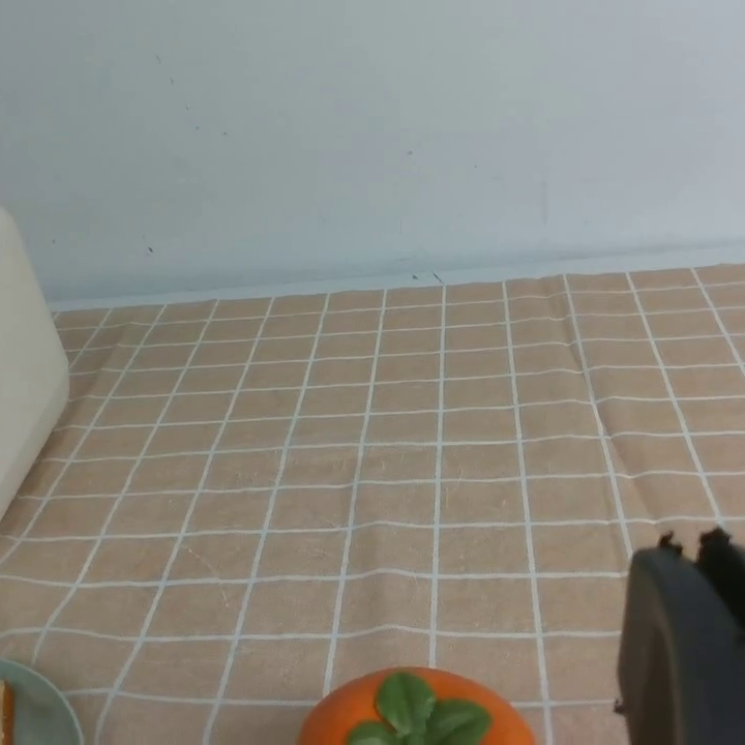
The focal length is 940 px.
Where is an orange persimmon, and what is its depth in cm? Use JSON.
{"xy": [377, 710], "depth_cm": 32.9}
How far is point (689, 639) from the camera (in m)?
0.090
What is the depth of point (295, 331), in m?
0.725
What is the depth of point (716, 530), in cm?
46.6
